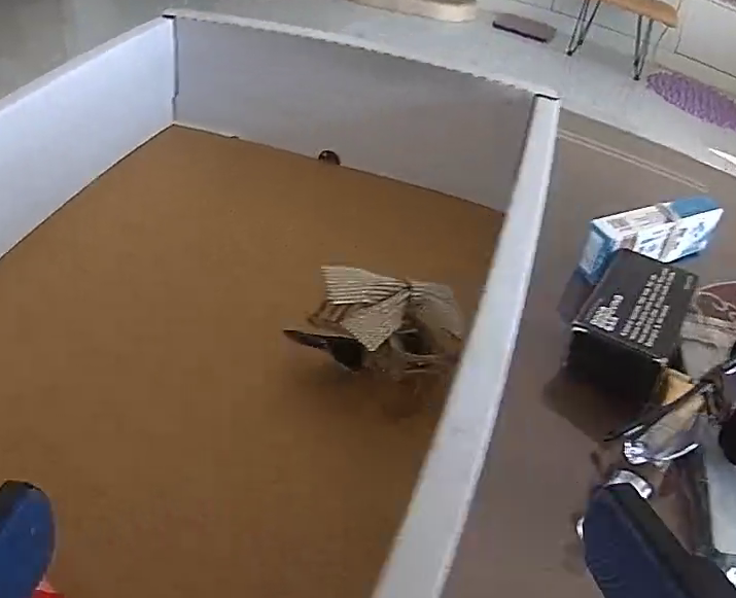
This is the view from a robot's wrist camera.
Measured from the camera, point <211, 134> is 516 millimetres away.
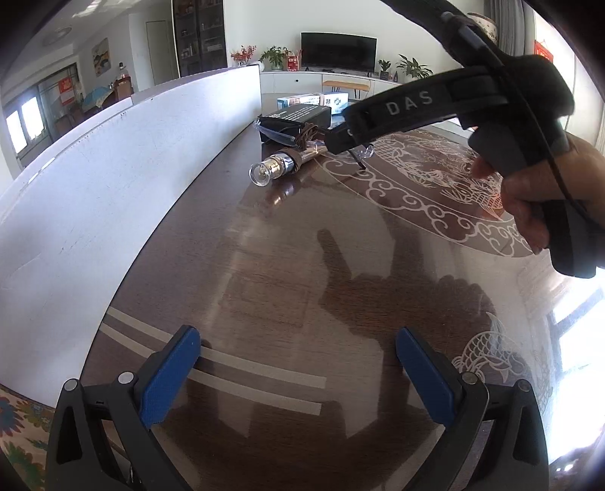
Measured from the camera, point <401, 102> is 76 millimetres away.
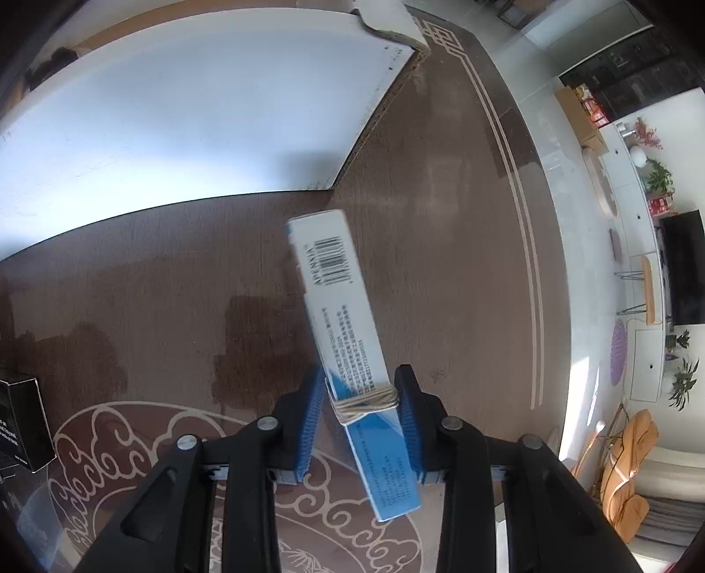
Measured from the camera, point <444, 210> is 159 millimetres away.
